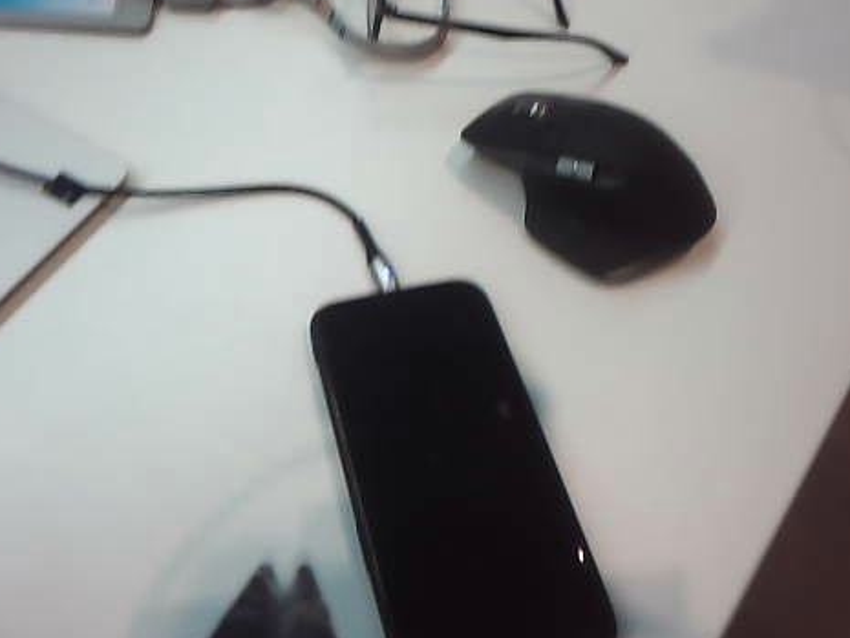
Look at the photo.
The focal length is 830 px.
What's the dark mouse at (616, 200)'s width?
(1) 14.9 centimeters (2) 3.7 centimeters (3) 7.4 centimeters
3
